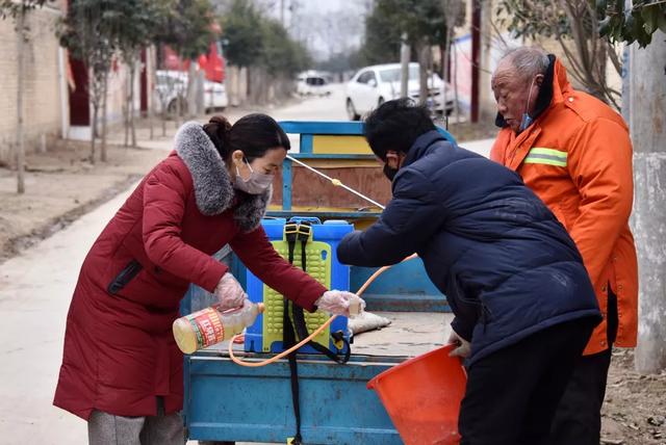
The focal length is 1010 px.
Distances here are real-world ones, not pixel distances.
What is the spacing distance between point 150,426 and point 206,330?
0.62 m

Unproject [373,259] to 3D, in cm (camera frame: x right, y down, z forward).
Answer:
(13, 12, 337)

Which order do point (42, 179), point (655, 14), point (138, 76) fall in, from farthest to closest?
point (138, 76) → point (42, 179) → point (655, 14)

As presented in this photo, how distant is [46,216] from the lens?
39.7ft

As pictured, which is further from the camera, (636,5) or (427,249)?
(636,5)

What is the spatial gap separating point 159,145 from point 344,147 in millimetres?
19339

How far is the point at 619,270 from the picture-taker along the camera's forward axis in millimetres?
3732

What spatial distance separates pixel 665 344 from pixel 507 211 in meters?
2.95

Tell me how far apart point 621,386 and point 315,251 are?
2.40m

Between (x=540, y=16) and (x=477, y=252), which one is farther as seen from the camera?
(x=540, y=16)

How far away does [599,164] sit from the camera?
3604mm

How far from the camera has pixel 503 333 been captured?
10.1 feet

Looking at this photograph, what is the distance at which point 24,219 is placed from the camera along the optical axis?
11.7m

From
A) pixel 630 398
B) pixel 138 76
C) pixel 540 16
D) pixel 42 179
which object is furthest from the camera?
pixel 138 76

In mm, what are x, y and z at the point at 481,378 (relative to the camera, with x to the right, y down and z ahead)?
(463, 489, 3166)

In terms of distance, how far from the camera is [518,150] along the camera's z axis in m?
3.87

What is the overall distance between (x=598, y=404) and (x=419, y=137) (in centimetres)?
120

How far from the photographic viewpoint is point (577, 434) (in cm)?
356

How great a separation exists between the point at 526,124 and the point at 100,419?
74.9 inches

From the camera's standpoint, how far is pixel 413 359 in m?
3.59

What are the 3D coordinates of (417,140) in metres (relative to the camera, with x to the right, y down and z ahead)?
(0.28, -0.27, 3.32)

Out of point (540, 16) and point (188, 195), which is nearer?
point (188, 195)

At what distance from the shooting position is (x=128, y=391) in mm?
3449
